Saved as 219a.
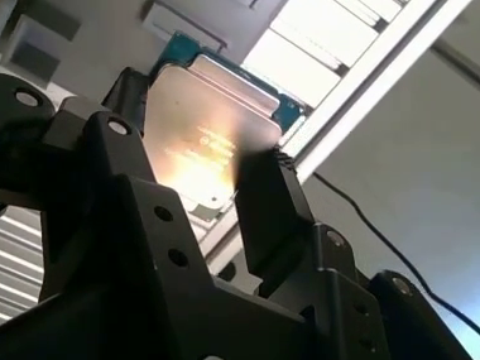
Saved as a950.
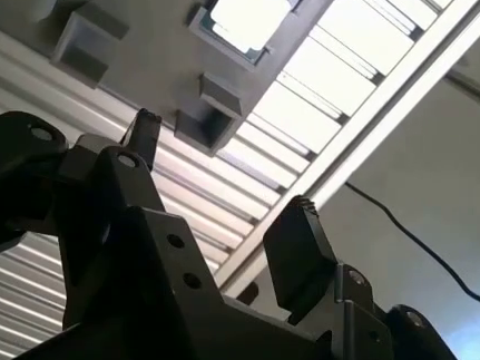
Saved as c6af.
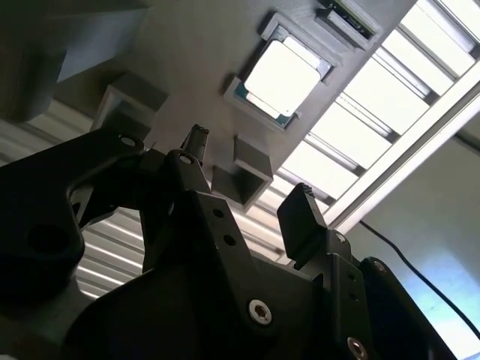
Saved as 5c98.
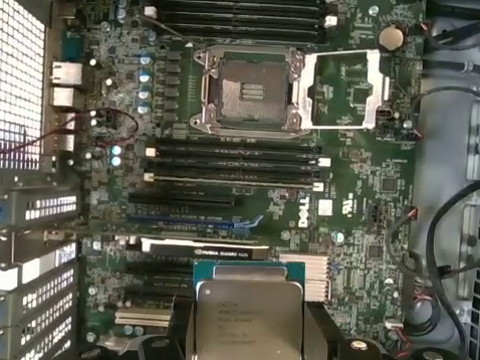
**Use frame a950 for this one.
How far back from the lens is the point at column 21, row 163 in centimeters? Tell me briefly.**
Approximately 8.9 cm.

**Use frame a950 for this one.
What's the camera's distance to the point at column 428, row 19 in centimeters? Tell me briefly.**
I'd say 32.4 cm.

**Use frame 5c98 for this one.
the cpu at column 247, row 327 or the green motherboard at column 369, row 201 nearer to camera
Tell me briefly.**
Pretty sure it's the cpu.

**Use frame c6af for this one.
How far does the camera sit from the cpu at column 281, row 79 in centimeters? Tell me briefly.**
It's about 20.2 cm away.

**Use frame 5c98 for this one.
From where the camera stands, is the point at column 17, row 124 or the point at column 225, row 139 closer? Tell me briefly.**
the point at column 17, row 124

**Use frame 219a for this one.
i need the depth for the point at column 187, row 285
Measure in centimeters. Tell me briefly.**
Around 7.4 cm.

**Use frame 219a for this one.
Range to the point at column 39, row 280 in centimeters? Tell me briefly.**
I'd say 46.2 cm.

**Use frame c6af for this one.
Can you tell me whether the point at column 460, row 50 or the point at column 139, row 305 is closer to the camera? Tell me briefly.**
The point at column 139, row 305.

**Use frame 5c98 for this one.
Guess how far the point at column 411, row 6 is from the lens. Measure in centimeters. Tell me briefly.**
The depth is 34.9 cm.

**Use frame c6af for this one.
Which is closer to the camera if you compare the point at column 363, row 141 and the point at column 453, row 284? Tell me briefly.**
The point at column 363, row 141 is in front.

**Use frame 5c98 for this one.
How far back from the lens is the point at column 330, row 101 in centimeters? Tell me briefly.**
The depth is 34.6 cm.

